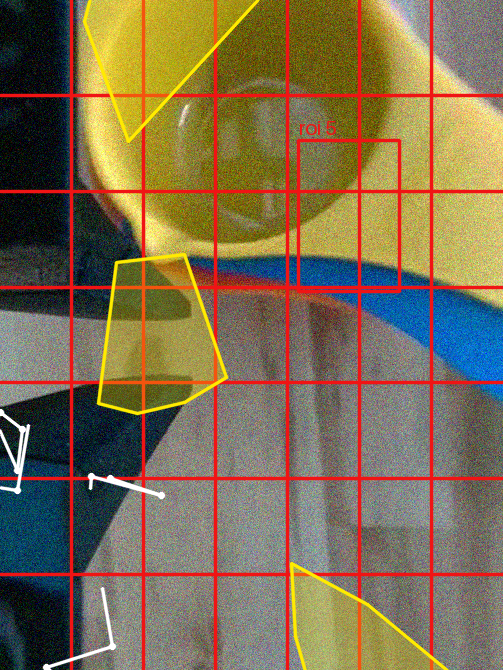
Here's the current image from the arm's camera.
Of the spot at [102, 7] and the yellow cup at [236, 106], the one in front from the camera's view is the spot at [102, 7].
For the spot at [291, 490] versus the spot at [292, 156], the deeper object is the spot at [291, 490].
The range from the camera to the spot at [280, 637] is 17.7 centimetres.
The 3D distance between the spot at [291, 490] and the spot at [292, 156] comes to 11.8 centimetres.
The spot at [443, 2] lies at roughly 14.2 centimetres from the camera.
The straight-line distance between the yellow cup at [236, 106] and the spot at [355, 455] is 12.6 centimetres.
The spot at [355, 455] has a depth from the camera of 16.4 centimetres.
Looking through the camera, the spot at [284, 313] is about 16.4 centimetres away.
